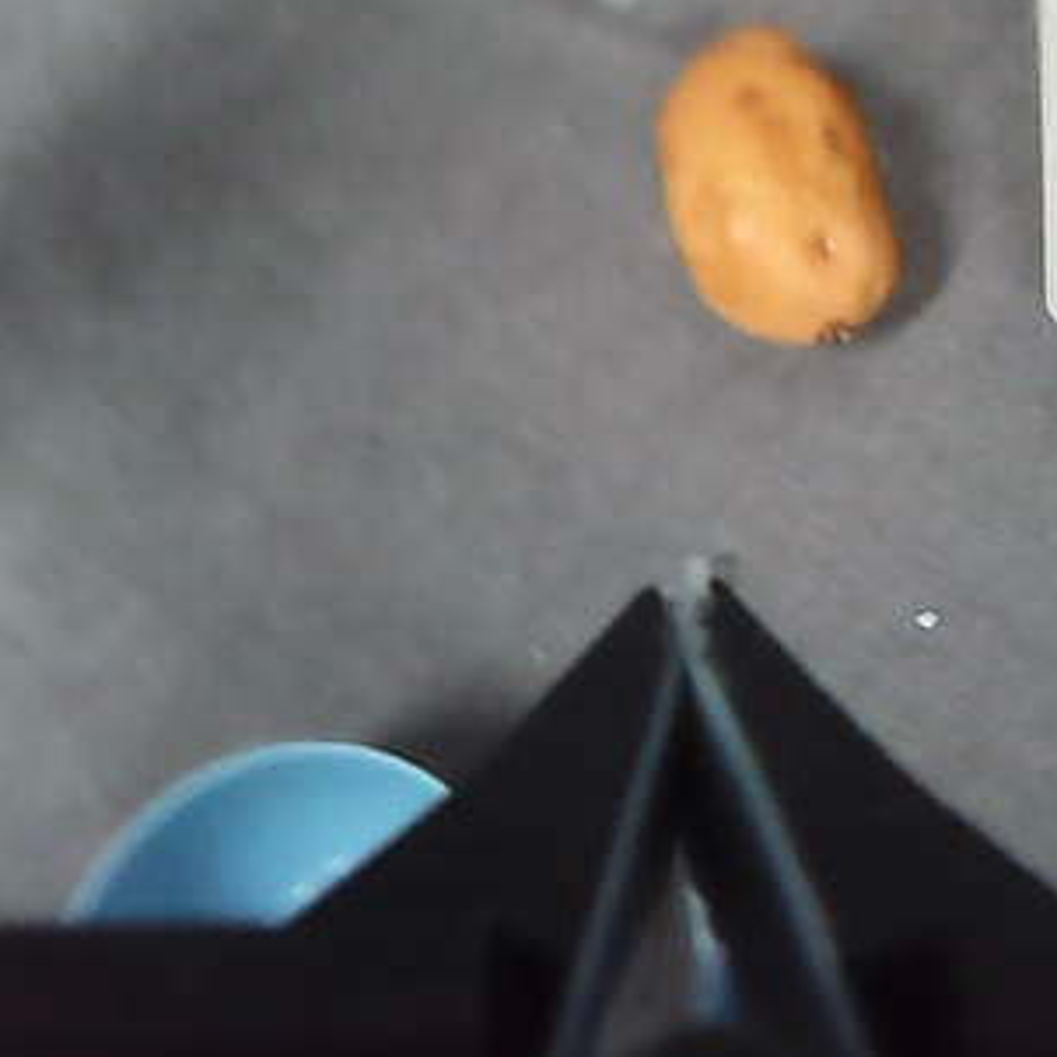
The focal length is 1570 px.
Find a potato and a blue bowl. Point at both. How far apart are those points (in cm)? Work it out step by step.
Potato: at (775, 197), depth ≈ 41.9 cm
Blue bowl: at (267, 827), depth ≈ 40.1 cm
Difference across the image ≈ 20.7 cm
Depth difference = 41.9 − 40.1 = 1.8 cm
Distance = √(difference across the image² + depth difference²) = √(20.7² + 1.8²) = 20.8 cm
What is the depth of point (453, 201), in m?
0.497
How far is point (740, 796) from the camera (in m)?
0.098
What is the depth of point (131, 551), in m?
0.470
